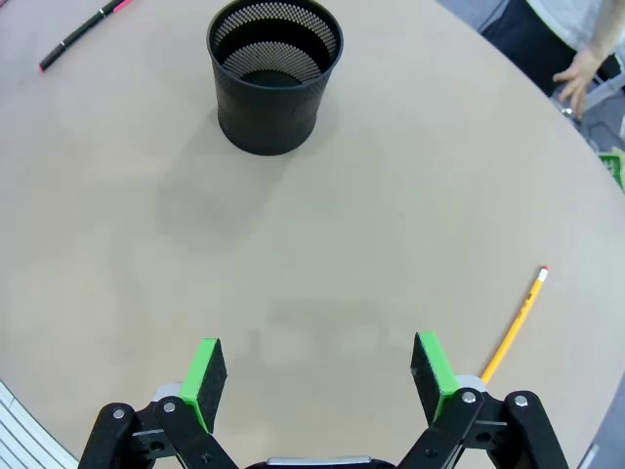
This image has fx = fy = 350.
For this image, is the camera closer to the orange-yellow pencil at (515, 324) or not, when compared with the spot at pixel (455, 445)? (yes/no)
no
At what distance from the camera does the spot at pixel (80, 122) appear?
25.6 cm
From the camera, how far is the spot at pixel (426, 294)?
28.2 cm
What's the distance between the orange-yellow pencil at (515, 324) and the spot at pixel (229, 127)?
30.2 cm
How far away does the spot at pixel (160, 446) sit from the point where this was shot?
9.0 cm
